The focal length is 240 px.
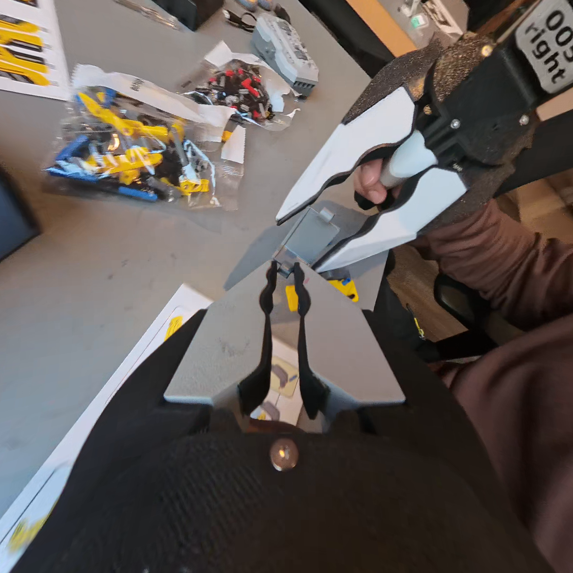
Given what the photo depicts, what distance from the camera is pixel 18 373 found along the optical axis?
0.125 meters

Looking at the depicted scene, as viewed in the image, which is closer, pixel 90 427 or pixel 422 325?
pixel 90 427

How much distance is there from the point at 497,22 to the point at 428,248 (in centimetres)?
329.3

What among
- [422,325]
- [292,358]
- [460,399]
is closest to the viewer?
[292,358]

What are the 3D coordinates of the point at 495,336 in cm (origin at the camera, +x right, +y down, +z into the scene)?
(31.3, 7.4, 36.0)

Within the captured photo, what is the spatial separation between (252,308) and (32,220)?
14.8 cm

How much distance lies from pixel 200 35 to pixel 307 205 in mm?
317

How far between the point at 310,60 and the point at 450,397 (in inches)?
16.76

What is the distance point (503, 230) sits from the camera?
29.2 centimetres

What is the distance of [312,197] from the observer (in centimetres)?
13.7

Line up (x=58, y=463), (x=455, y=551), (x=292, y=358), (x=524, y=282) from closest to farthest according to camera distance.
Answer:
(x=455, y=551), (x=58, y=463), (x=292, y=358), (x=524, y=282)

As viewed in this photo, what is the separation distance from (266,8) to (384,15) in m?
0.214

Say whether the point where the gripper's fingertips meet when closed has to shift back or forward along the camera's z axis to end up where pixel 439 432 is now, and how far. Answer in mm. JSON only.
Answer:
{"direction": "back", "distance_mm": 95}

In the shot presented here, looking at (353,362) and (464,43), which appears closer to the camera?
(353,362)

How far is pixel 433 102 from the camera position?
13.7 cm

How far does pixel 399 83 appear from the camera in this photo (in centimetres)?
13.6

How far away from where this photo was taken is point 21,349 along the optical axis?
12.9 centimetres

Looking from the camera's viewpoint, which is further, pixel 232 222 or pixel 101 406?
pixel 232 222

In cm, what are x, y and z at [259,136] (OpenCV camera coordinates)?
(-3.1, -17.3, 27.8)

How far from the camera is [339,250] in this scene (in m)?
0.141

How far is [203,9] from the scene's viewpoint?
0.919 ft

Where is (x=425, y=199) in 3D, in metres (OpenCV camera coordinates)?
(0.082, -0.051, 0.141)

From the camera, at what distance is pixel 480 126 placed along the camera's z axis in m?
0.138

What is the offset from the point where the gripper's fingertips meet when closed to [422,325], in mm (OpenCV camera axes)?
(804, 246, 1266)

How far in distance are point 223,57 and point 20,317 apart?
33.9cm

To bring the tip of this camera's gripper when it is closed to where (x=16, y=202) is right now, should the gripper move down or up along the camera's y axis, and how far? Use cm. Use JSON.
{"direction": "up", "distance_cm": 2.8}

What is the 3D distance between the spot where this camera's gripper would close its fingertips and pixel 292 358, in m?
0.091
